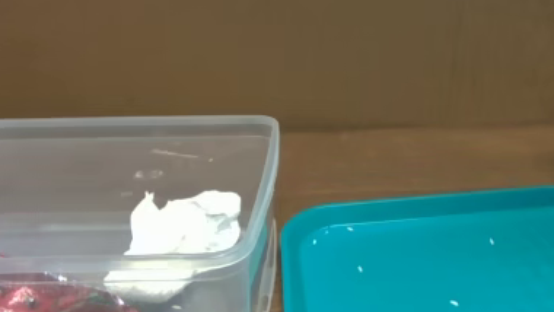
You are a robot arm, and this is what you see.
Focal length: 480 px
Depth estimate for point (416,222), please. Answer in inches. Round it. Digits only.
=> 16
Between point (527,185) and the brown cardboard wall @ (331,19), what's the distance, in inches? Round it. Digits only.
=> 11
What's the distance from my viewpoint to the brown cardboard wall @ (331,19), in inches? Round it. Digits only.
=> 22
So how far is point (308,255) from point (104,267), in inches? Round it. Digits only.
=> 7
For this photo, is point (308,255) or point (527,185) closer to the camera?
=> point (308,255)
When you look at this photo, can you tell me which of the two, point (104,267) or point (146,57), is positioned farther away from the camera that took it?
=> point (146,57)
